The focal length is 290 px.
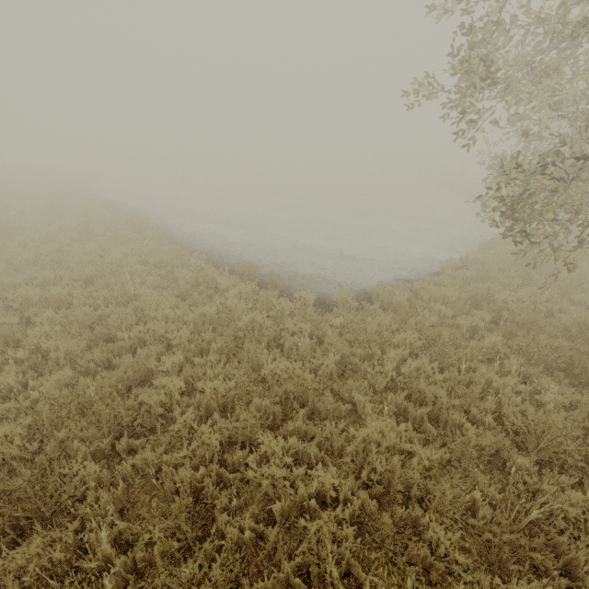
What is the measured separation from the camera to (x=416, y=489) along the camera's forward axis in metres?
3.17

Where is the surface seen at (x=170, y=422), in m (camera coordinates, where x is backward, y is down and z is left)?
(-4.29, 1.87, 1.80)

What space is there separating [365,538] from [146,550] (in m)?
2.23

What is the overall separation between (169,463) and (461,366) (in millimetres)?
4665

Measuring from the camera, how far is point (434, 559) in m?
2.95

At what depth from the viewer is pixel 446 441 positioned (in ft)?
13.5

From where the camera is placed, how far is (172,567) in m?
2.72

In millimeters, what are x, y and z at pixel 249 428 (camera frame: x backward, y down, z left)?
(-3572, 1624, 541)

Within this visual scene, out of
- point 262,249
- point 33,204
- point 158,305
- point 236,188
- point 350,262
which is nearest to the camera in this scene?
point 158,305

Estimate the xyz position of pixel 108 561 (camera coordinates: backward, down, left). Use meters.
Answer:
(-2.78, 2.53, 1.76)

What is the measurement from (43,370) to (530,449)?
7.32 m

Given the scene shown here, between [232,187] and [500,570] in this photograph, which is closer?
[500,570]

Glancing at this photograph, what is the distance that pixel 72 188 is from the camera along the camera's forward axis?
21.6m

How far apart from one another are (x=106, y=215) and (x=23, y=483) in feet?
48.9

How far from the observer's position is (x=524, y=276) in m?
8.48

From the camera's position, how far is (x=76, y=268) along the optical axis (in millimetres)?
7941

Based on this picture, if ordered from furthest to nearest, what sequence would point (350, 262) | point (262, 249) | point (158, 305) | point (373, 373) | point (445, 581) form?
point (262, 249) → point (350, 262) → point (158, 305) → point (373, 373) → point (445, 581)

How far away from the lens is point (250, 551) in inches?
117

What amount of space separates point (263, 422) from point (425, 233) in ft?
49.8

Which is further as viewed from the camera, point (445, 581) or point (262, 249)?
point (262, 249)

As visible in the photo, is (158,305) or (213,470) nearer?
(213,470)

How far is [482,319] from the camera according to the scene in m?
6.76
